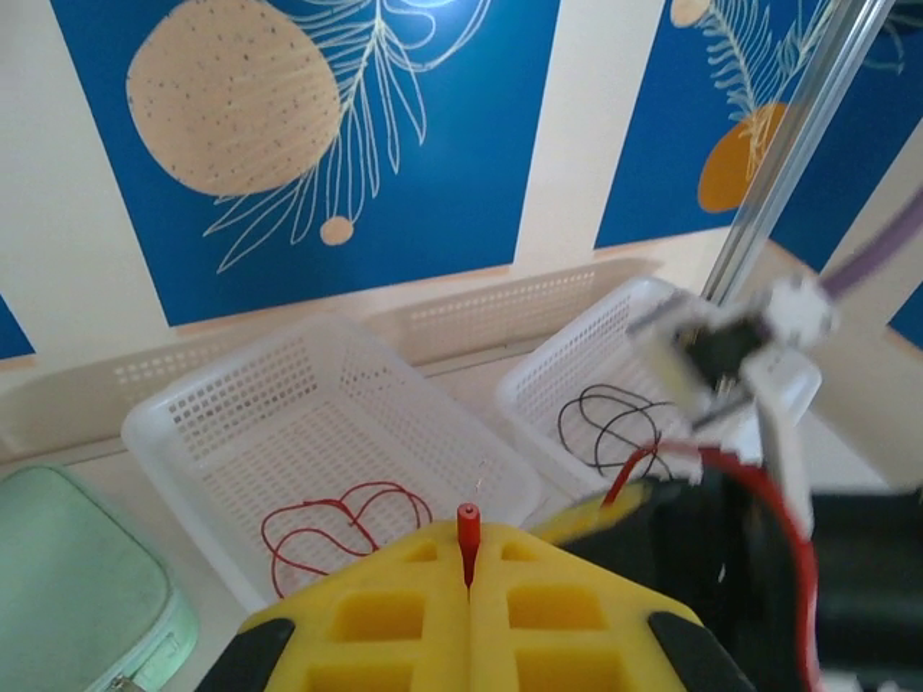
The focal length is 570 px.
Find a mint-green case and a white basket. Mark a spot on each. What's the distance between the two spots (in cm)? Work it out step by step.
Mint-green case: at (97, 619), depth ≈ 42.8 cm
White basket: at (306, 414), depth ≈ 68.7 cm
Offset across the image ≈ 15.4 cm
Depth offset = 68.7 - 42.8 = 25.9 cm
Straight-line distance = √(offset across the image² + depth offset²) = √(15.4² + 25.9²) = 30.1 cm
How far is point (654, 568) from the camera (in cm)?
17.2
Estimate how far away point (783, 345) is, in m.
0.16
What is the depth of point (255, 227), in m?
0.57
